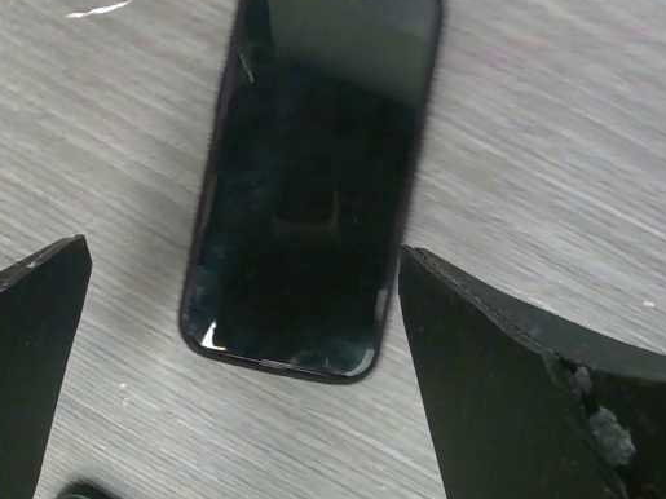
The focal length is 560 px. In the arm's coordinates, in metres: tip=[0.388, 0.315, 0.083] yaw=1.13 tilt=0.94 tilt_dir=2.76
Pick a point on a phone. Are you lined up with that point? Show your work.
Phone: pixel (338, 26)
Where the gripper would land if it went straight down: (254, 248)
Gap right in the image ≈ 0.030 m
Gap up in the image ≈ 0.081 m
Image right, in the arm's axes = (cos(yaw), sin(yaw)) = (cos(1.13), sin(1.13)) = (0.427, 0.904)
Image up, in the arm's axes = (-sin(yaw), cos(yaw)) = (-0.904, 0.427)
Move = gap right × image right + gap up × image up = 0.030 × (0.427, 0.904) + 0.081 × (-0.904, 0.427) = (-0.060, 0.062) m
Target = tip + move = (0.388, 0.315) + (-0.060, 0.062) = (0.328, 0.377) m
Length of the move = √((-0.060)² + 0.062²) = 0.086 m
Lined up (within 0.02 m)? 0.086 ≥ 0.02, so no
